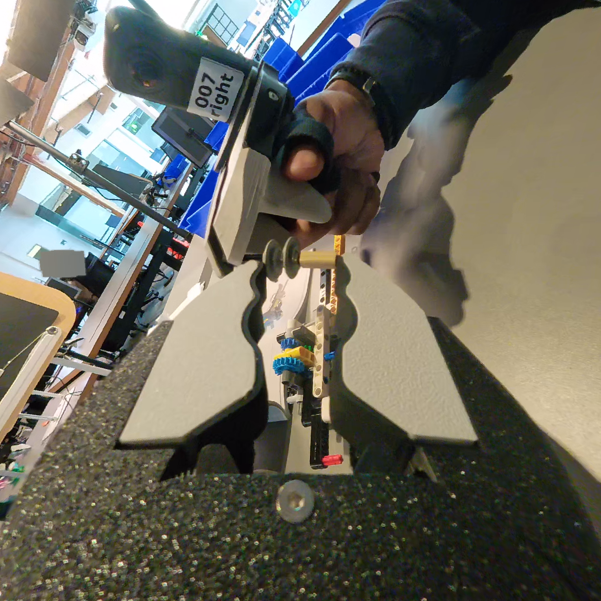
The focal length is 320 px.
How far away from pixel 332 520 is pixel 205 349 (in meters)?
0.049

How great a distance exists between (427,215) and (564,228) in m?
0.100

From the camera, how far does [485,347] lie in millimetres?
185

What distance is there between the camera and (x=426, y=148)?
0.313 m

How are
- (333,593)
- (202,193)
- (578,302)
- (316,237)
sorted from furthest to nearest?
(202,193) → (316,237) → (578,302) → (333,593)

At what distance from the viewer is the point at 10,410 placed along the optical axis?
1.276 feet

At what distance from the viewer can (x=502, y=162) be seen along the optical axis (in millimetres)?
239

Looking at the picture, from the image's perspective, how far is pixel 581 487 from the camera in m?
0.134

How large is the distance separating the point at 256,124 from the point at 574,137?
0.212 meters

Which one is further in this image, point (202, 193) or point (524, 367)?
point (202, 193)

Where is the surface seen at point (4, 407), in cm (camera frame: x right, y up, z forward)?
(-35.2, -12.4, 38.1)

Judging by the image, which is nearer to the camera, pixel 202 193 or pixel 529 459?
pixel 529 459

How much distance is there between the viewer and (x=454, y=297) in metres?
0.214

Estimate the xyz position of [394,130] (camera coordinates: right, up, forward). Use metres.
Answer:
(0.075, 0.137, 0.247)

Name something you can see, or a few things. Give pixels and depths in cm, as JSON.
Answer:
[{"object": "tan sleeve", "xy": [318, 258], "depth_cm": 13.7}, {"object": "grey table", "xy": [555, 235], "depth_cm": 18.7}, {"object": "partly built model", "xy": [301, 357], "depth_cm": 21.6}]

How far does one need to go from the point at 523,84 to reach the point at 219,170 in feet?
0.875

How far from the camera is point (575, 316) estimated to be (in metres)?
0.161

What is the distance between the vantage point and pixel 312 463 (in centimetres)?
18.2
